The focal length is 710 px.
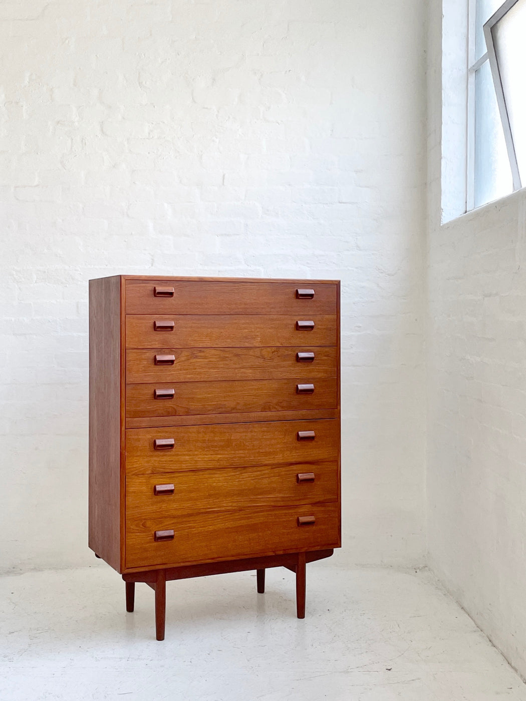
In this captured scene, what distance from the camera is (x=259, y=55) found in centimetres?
333

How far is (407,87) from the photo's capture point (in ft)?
11.2

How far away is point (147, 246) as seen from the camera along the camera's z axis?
331 cm

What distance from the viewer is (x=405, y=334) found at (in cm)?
346

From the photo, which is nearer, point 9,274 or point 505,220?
point 505,220

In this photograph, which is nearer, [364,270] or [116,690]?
[116,690]

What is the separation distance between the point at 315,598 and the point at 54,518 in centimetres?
125

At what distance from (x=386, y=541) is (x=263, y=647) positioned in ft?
3.67

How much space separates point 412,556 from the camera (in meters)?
3.45

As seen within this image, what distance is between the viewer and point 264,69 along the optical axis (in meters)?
3.34

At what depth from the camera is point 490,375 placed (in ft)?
8.66

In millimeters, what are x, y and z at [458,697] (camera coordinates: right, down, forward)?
(593, 1057, 2166)

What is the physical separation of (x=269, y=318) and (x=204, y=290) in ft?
0.90

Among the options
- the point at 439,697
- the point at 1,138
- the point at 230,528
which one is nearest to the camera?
the point at 439,697

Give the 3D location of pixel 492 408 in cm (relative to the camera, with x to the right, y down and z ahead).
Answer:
(85, 22, 263)

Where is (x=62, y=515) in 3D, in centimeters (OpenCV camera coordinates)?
(-93, 77, 331)

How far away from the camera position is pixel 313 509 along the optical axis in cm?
276

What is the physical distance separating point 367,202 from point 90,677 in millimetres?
2356

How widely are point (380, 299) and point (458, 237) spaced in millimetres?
564

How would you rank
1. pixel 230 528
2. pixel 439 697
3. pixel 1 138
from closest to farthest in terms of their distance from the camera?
1. pixel 439 697
2. pixel 230 528
3. pixel 1 138

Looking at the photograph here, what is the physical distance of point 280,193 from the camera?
11.1 feet

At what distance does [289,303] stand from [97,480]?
1.00m

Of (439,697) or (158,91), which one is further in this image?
(158,91)
